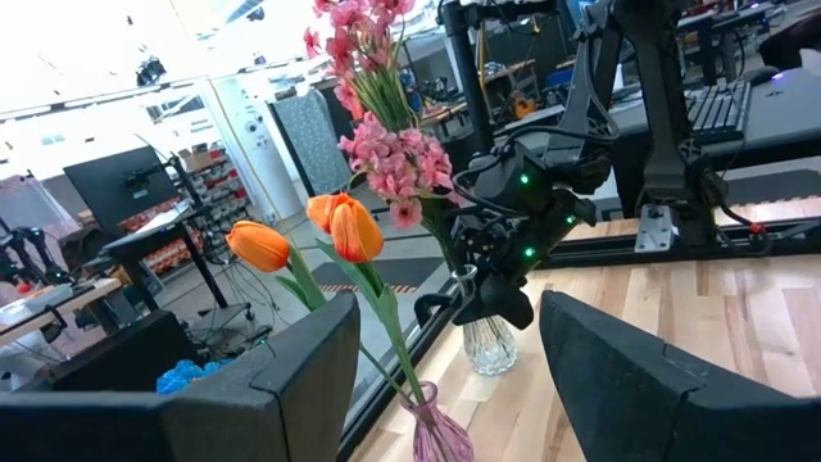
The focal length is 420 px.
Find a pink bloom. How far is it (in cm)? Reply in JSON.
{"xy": [406, 209], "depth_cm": 43.0}
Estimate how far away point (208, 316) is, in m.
3.398
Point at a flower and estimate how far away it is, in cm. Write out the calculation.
Location: (258, 244)
Endpoints: (233, 227), (285, 263)
Size in the image = sqrt((285 - 233)^2 + (263 - 227)^2) = 63 px
Physical size: about 4.5 cm
Depth = focal length * physical size / size in the image = 420 * 4.5 / 63 = 30.0 cm
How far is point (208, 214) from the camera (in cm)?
318.5
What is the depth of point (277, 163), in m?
5.593
